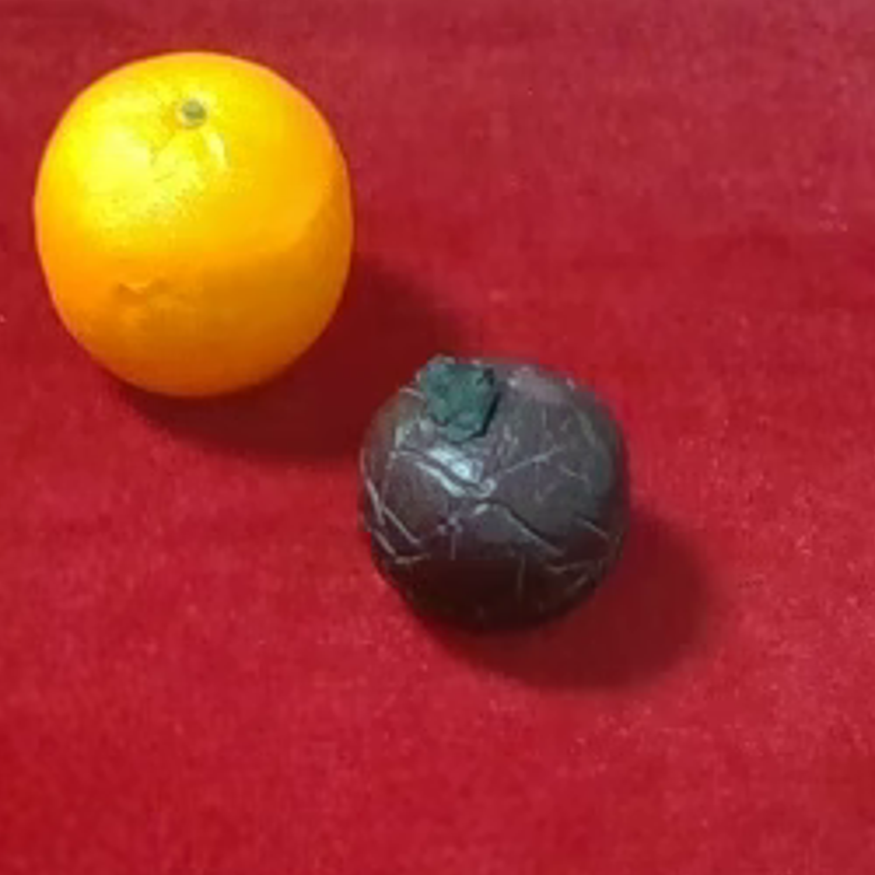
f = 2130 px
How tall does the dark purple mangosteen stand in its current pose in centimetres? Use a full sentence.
In this pose, the height of the dark purple mangosteen is 5.3cm.

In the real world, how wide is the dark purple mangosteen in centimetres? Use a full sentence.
From the image, the width of the dark purple mangosteen is estimated at 5.5cm.

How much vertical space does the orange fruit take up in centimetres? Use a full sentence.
As it sits, the orange fruit is 7.1cm tall.

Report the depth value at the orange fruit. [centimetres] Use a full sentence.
Along the camera's viewing axis, the orange fruit is 46.2cm out.

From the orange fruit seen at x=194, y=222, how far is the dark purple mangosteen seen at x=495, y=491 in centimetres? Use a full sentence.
In the real scene, the orange fruit seen at x=194, y=222 and the dark purple mangosteen seen at x=495, y=491 are separated by 9.0cm, point to point.

